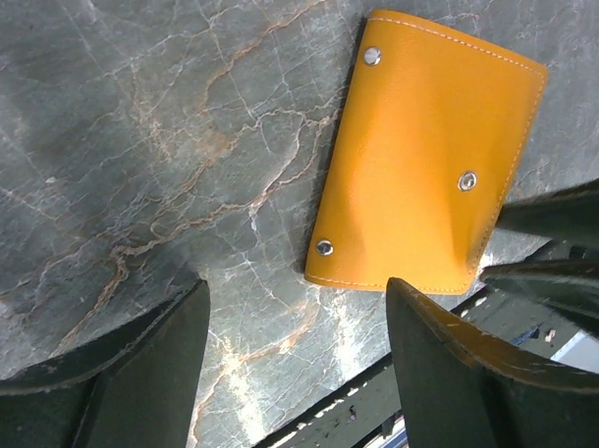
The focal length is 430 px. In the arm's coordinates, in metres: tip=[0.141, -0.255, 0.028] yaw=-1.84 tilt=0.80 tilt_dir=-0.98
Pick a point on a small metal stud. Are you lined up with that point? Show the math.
Small metal stud: pixel (371, 53)
Going straight down, the gripper lands at: (265, 270)
Error right in the image ≈ 0.038 m
Error up in the image ≈ 0.080 m
Image right, in the arm's axes = (cos(yaw), sin(yaw)) = (cos(-1.84), sin(-1.84)) = (-0.266, -0.964)
Image up, in the arm's axes = (-sin(yaw), cos(yaw)) = (0.964, -0.266)
Move = error right × image right + error up × image up = 0.038 × (-0.266, -0.964) + 0.080 × (0.964, -0.266) = (0.067, -0.058) m
Goal = tip + move = (0.141, -0.255) + (0.067, -0.058) = (0.208, -0.313) m
Length of the move = √(0.067² + (-0.058)²) = 0.089 m
Lined up (within 0.02 m)? 0.089 ≥ 0.02, so no
